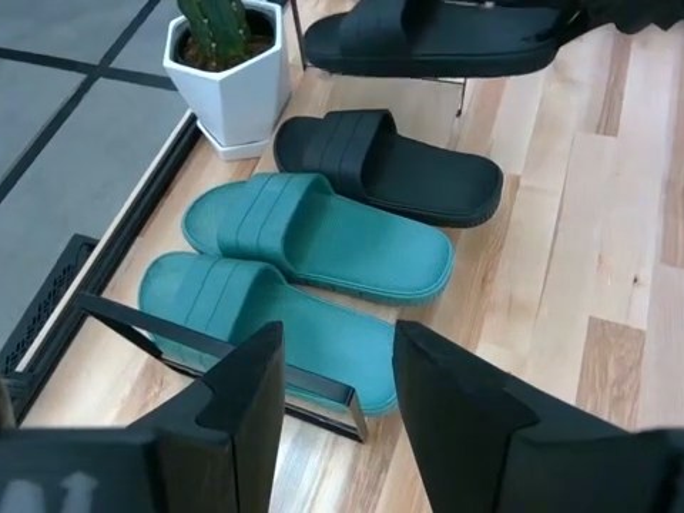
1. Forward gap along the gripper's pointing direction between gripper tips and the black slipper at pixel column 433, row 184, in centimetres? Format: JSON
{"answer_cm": 34.3}
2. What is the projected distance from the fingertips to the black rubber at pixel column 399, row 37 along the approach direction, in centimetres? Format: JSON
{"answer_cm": 36.4}
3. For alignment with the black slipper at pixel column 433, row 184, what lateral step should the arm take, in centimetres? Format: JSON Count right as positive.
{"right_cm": 11.7}
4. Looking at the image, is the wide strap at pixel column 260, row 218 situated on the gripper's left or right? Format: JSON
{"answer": "left"}
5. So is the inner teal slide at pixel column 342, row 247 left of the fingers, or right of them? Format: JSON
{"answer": "right"}
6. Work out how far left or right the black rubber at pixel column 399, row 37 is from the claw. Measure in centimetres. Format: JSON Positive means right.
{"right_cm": 7.9}
